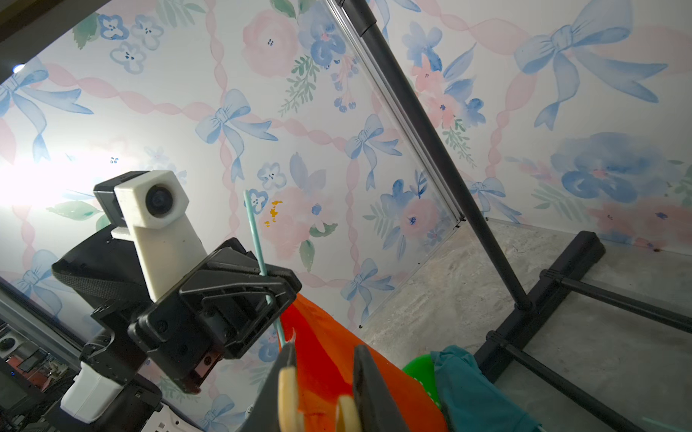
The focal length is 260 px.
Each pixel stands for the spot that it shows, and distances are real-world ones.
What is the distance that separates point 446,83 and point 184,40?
1.973 feet

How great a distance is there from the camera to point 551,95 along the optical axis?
0.456 meters

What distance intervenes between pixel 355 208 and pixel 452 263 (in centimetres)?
30.6

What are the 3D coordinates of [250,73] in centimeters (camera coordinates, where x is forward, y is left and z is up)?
(61.5, 23.8, 33.0)

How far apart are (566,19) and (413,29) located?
28.5 centimetres

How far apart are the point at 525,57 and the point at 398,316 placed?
58.7cm

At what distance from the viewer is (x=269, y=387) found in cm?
7.0

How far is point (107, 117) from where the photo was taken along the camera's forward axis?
20.35 inches

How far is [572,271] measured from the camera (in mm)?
494

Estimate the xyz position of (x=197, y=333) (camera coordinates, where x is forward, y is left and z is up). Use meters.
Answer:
(0.177, 0.107, -0.078)

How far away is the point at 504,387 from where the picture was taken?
1.466 ft

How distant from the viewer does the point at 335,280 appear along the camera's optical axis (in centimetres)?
78.0

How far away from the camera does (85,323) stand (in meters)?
0.583

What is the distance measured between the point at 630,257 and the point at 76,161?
3.592 ft

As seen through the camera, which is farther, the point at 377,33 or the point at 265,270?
the point at 377,33

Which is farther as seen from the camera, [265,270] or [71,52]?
[71,52]

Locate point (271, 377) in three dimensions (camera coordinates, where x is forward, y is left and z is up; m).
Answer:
(0.074, 0.022, -0.044)

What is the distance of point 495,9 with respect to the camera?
43.4 cm

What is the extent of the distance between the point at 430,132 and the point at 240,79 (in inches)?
19.32

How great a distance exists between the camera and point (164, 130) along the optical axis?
56.0cm

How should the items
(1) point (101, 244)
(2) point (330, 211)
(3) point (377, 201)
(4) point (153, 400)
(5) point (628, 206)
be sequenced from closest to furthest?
1. (1) point (101, 244)
2. (4) point (153, 400)
3. (5) point (628, 206)
4. (2) point (330, 211)
5. (3) point (377, 201)

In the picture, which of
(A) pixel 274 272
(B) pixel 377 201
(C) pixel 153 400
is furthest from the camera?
(B) pixel 377 201
